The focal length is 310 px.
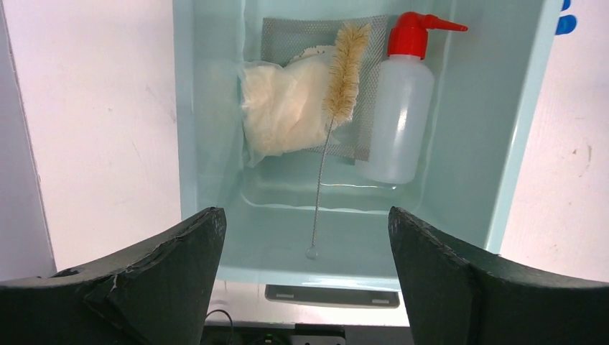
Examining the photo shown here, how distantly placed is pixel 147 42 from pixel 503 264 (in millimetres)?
351

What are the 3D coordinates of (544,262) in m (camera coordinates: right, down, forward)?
(0.283, 0.104, 0.370)

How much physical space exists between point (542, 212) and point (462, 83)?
217 mm

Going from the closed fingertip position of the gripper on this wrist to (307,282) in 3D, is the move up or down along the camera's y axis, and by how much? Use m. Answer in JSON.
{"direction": "down", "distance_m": 0.055}

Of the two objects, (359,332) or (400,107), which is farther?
(359,332)

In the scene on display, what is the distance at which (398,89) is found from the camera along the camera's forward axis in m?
0.273

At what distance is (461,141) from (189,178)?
0.657 ft

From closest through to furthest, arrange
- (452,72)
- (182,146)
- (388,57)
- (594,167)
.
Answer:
(182,146) → (452,72) → (388,57) → (594,167)

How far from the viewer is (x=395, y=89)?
273 mm

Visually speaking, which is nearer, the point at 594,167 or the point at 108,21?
the point at 108,21

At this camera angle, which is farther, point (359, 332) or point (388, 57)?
point (359, 332)

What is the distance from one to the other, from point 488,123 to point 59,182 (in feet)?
1.421

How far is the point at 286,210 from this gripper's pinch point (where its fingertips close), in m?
0.160

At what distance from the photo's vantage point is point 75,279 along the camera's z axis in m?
0.061

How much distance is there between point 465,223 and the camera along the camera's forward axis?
0.753 ft

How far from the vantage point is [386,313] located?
1.287ft

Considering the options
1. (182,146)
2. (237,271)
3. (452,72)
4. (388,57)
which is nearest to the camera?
(182,146)

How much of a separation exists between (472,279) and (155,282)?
0.081m

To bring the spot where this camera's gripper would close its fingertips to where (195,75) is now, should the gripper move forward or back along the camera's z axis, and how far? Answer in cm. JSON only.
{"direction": "forward", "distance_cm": 3.3}

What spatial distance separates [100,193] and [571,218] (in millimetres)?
543

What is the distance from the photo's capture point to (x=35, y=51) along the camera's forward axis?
12.40 inches

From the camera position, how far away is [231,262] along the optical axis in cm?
21.8

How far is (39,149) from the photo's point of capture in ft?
1.123

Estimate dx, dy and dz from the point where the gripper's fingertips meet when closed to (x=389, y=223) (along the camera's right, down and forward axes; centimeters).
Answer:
(4.0, 0.4, -0.2)

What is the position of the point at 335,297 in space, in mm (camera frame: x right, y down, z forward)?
(19, 91, 233)

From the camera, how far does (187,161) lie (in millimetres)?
193

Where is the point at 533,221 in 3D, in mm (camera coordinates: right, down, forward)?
(260, 52, 356)
